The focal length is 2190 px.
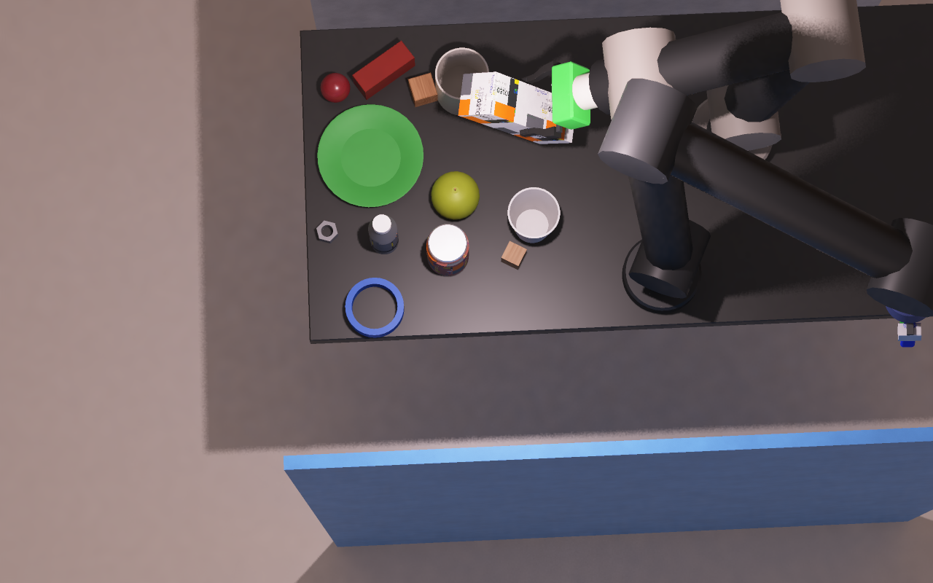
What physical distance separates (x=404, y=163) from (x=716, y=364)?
1.055 meters

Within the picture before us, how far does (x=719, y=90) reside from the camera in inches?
137.11

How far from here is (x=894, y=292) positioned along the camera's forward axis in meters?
3.016

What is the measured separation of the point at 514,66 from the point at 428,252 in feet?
1.251

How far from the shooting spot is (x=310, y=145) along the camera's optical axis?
12.146 feet

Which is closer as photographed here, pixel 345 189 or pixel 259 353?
pixel 345 189

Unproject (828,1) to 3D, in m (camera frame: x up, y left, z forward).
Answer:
(0.413, -0.514, 3.112)

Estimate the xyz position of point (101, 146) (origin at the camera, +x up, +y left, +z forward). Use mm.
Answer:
(301, 759, 4555)

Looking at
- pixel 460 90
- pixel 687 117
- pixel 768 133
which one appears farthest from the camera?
pixel 460 90

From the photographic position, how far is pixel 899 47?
3737 millimetres

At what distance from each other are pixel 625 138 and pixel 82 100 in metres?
2.002

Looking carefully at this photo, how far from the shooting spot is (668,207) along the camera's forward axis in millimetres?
3125

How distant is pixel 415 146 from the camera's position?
12.095ft

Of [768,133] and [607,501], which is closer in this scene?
[768,133]

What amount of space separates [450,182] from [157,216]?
1.097 m

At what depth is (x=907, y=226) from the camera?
303.4 cm

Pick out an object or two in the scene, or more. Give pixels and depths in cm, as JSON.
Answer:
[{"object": "plate", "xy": [370, 155], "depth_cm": 369.5}]

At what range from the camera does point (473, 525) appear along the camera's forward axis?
4055mm
